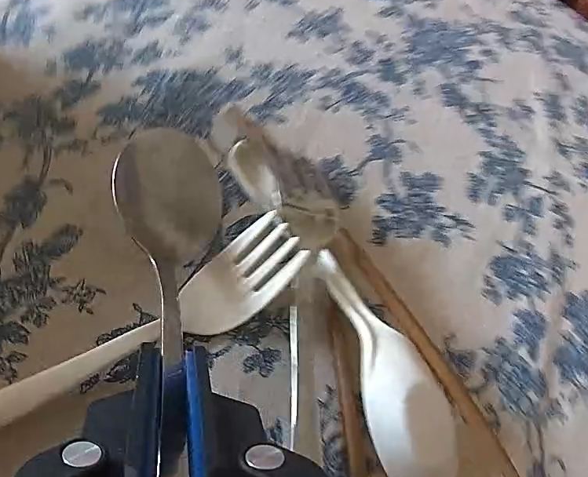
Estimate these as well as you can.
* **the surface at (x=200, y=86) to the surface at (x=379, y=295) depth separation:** 1.6 inches
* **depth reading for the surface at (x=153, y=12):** 9.8 inches
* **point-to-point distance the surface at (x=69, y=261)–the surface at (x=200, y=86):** 4.3 inches
